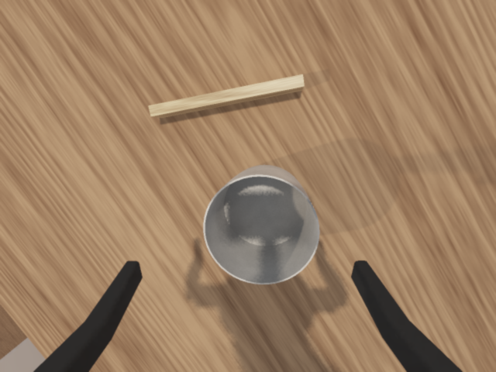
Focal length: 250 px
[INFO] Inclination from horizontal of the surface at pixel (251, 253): 88°
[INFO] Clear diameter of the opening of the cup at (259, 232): 0.07 m
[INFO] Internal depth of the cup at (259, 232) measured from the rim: 0.05 m
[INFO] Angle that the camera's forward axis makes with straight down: 14°
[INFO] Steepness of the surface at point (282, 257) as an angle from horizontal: 89°
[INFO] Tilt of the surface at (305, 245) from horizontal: 89°
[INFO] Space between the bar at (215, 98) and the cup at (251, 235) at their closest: 0.05 m
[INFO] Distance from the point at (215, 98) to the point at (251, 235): 0.12 m
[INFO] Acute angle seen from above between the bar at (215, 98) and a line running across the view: 10°
